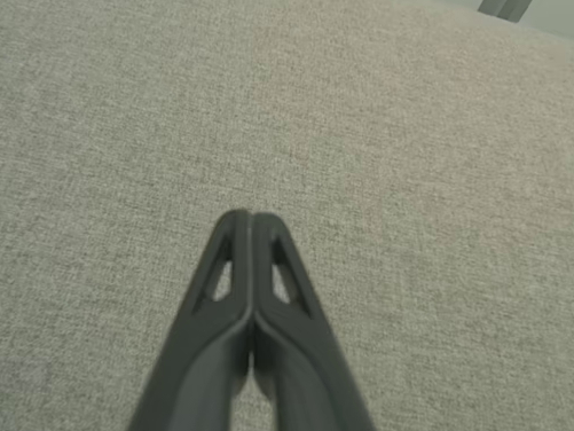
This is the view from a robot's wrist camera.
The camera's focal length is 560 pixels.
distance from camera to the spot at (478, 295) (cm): 23.0
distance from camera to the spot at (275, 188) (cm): 23.6
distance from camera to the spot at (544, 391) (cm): 21.0
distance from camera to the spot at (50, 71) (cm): 24.9
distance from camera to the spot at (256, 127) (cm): 25.8
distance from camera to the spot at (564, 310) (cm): 23.7
